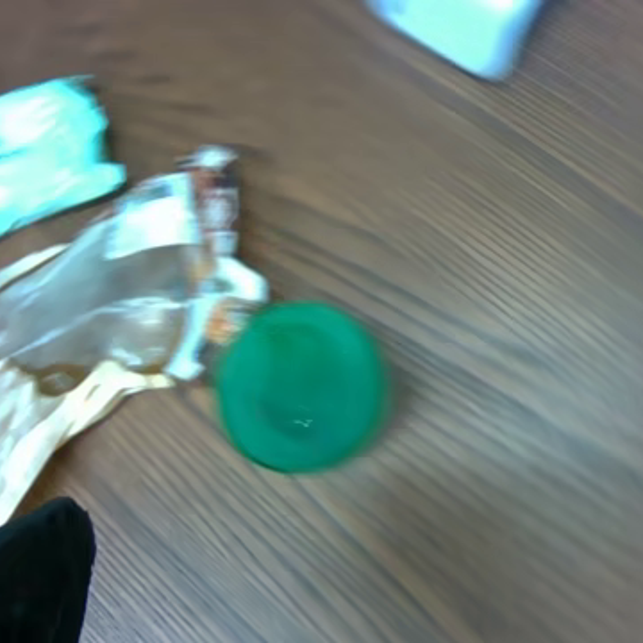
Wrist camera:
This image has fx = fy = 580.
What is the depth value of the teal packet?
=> 31.0 cm.
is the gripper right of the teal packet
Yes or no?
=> Yes.
